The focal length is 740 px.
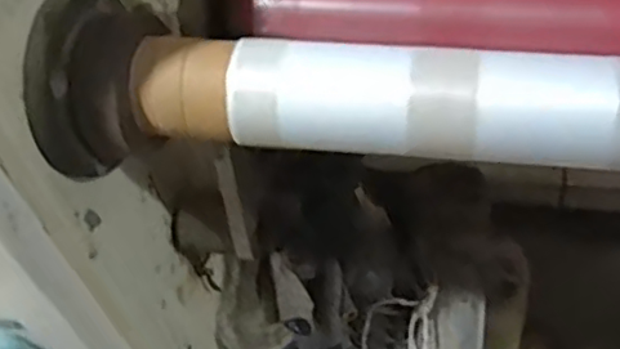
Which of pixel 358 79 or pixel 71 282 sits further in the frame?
pixel 71 282

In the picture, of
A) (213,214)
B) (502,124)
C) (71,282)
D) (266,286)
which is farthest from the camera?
(266,286)

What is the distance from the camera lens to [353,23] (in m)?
0.606

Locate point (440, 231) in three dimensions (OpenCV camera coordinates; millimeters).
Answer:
(266, 116, 1481)

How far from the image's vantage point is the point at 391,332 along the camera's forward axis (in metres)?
1.081

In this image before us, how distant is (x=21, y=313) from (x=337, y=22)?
407 mm

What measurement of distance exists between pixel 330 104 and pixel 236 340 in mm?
559

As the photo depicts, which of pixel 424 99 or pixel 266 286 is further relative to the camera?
pixel 266 286

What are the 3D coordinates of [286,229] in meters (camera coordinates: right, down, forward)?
(-0.030, 0.078, 1.034)

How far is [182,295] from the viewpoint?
0.902m

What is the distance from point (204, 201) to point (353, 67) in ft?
1.310

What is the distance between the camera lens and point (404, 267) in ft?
3.542

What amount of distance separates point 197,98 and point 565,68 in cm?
28.0

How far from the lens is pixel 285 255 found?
1.027m

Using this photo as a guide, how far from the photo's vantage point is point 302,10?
2.012 ft

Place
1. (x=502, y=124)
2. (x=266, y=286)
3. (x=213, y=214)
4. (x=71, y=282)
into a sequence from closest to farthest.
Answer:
(x=502, y=124) < (x=71, y=282) < (x=213, y=214) < (x=266, y=286)

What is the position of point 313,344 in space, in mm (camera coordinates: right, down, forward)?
(7, 239, 1038)

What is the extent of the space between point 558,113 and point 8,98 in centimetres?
39.3

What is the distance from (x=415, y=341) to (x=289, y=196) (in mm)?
277

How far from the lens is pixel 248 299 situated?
3.361 ft

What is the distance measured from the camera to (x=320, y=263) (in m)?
1.060

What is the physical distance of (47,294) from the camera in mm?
663

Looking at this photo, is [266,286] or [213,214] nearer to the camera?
[213,214]
